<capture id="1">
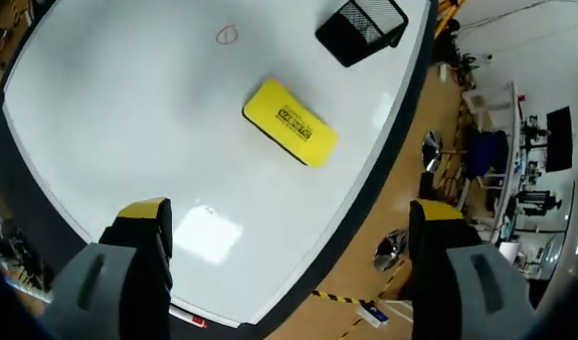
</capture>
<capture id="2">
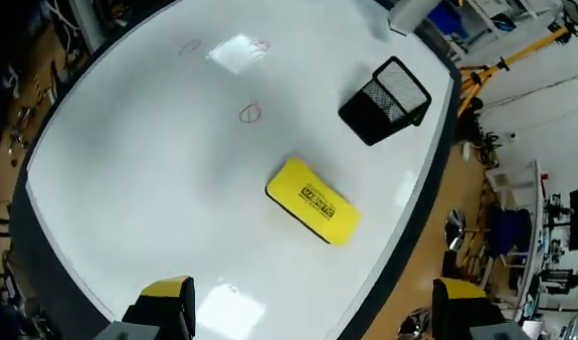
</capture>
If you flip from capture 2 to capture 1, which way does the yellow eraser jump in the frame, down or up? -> up
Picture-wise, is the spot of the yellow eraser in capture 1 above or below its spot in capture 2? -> above
